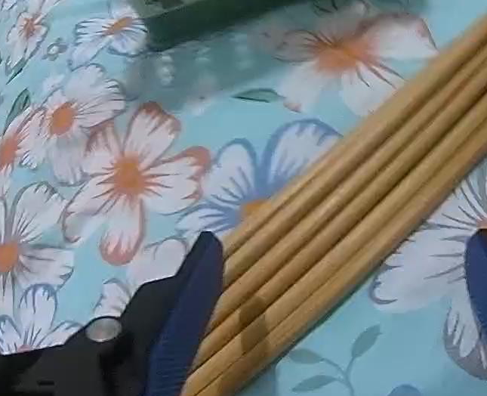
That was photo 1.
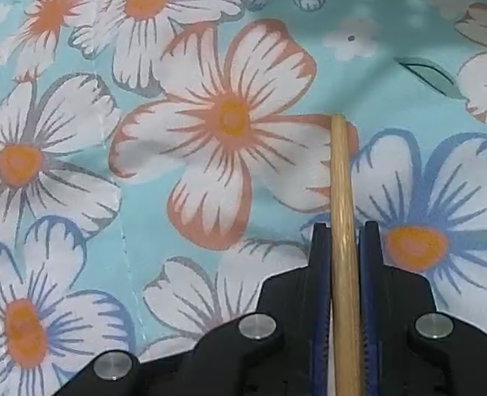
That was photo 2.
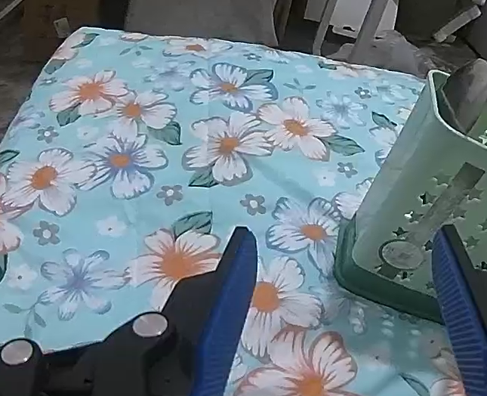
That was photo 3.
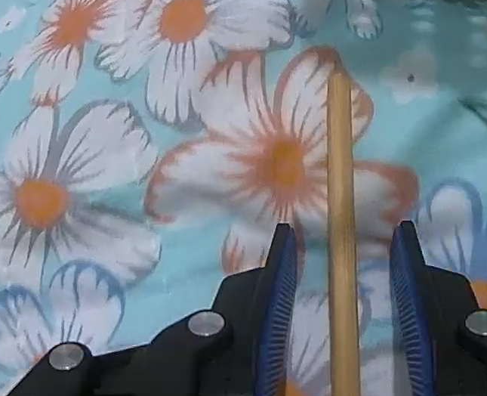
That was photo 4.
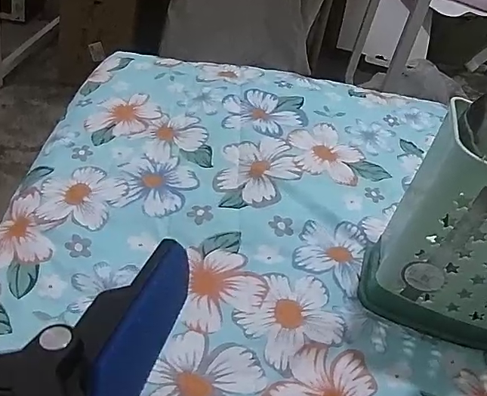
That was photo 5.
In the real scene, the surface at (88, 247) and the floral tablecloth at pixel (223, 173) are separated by 12.5cm, point to point.
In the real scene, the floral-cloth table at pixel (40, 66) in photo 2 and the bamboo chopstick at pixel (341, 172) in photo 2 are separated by 12.1cm, point to point.
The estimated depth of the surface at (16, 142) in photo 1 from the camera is 24.5cm.
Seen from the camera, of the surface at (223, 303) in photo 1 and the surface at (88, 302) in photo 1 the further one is the surface at (88, 302) in photo 1.
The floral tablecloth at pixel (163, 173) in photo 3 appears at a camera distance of 33.4cm.
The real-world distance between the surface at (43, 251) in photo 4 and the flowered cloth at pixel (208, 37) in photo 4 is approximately 8.5cm.
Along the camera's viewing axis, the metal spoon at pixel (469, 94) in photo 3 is 19.8cm out.
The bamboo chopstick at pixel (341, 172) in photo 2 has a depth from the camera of 12.6cm.
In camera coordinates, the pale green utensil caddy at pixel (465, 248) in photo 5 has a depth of 23.9cm.
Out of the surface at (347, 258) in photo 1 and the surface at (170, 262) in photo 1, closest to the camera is the surface at (347, 258) in photo 1.
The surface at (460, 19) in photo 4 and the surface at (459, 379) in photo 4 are 11.9cm apart.
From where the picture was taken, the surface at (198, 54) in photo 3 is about 44.9cm away.
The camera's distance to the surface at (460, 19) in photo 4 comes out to 13.5cm.
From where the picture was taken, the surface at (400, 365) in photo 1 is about 12.2cm away.
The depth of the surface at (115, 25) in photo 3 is 138.2cm.
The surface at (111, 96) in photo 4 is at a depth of 14.4cm.
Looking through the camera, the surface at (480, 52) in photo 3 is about 201.9cm away.
